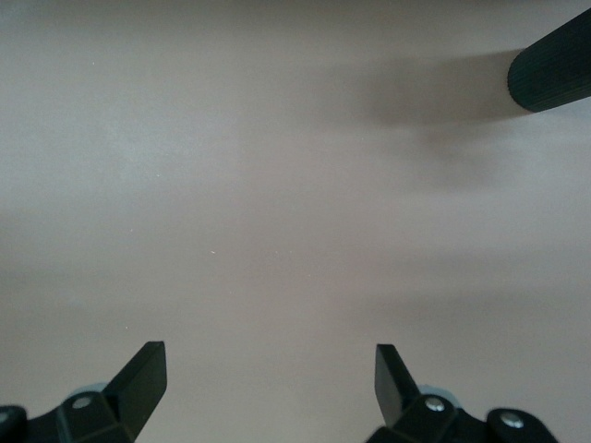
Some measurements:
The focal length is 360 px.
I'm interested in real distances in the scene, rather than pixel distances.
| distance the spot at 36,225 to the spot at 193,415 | 0.399m. |
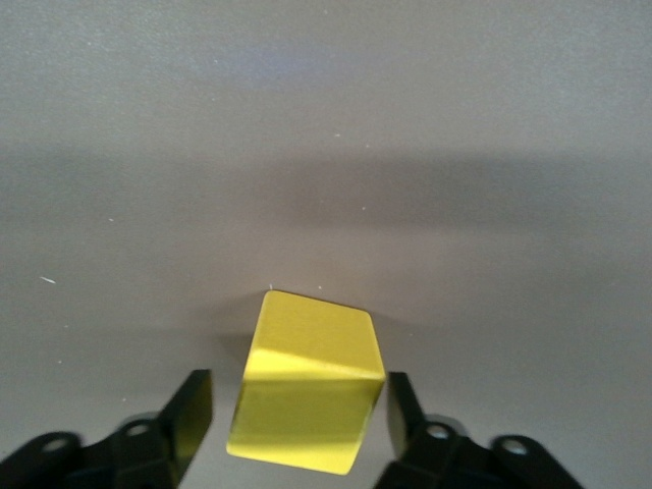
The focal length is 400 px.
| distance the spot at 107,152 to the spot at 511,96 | 0.168m. |
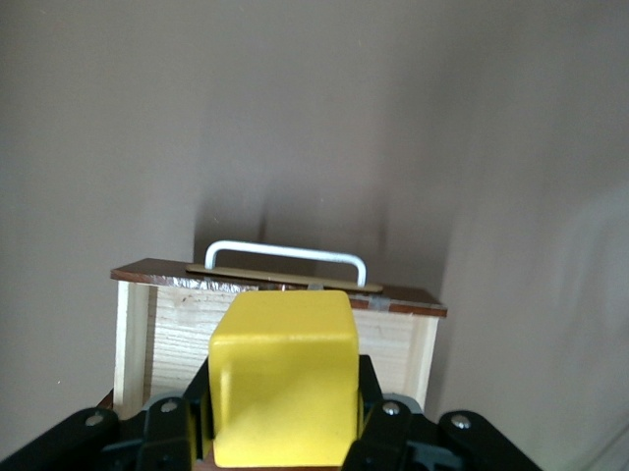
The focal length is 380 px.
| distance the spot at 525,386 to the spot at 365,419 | 0.571m. |
